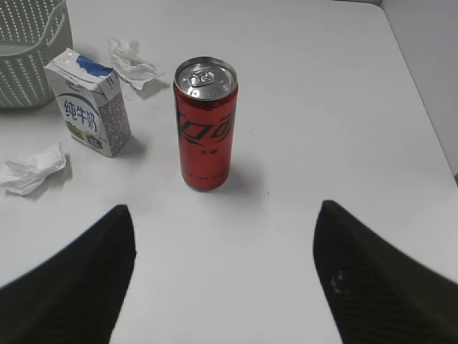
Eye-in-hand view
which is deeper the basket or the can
It would be the basket.
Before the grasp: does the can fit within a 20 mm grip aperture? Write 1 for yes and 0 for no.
0
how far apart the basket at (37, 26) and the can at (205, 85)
Close to 366 mm.
